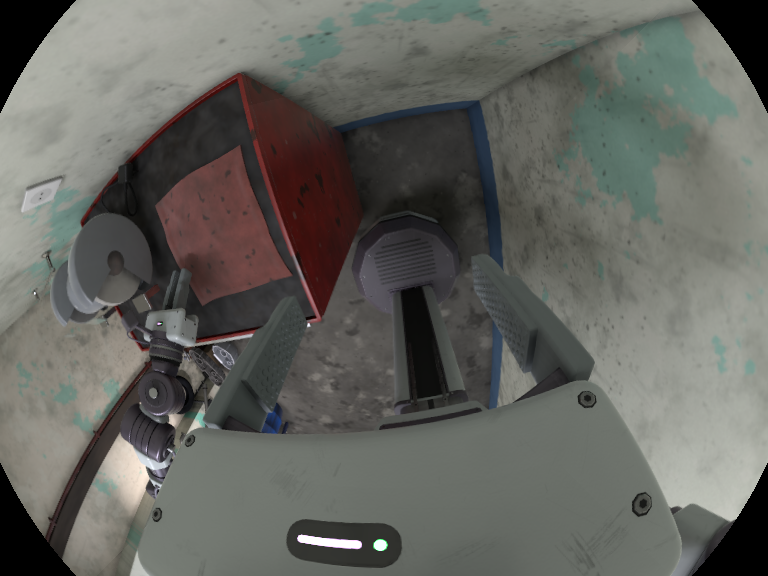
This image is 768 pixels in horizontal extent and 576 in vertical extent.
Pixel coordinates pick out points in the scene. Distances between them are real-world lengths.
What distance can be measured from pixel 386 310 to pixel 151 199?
1.104 metres

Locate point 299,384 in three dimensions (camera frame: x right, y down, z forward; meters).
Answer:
(-0.703, 0.803, 1.931)

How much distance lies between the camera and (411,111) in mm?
960

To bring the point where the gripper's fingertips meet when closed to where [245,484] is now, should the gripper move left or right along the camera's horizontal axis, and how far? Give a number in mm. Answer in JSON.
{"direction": "left", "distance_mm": 28}

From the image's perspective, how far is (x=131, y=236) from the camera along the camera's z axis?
12.06 inches

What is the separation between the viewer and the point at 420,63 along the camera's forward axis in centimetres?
41.5

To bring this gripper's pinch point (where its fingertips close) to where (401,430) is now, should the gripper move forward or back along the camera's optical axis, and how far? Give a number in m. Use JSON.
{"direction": "back", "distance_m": 0.102}

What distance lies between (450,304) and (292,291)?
1.273 m

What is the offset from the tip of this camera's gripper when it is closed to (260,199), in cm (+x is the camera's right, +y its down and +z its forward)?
(-19.8, -14.5, 21.2)

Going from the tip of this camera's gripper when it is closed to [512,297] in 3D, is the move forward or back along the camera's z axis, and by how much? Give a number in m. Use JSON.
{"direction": "back", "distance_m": 0.054}

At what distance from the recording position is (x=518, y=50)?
1.074 feet

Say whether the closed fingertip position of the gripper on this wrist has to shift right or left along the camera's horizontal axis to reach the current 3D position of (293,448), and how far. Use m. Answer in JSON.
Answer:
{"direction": "left", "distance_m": 0.019}

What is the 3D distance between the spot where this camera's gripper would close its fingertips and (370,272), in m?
1.049

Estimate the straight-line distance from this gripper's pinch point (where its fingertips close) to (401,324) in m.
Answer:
0.844

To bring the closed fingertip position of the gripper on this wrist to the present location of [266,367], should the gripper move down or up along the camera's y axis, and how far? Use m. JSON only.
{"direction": "down", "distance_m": 0.033}

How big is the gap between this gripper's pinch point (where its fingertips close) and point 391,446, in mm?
109

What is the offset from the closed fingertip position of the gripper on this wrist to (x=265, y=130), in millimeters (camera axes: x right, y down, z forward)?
(-196, -264, 187)

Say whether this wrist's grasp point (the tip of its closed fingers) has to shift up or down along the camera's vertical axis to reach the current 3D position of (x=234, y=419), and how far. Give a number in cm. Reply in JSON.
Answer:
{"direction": "down", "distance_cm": 4.4}

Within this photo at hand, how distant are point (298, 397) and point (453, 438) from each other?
2.321 metres

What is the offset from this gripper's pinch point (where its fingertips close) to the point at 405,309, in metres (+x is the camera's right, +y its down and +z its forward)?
(0.090, 0.087, 0.916)
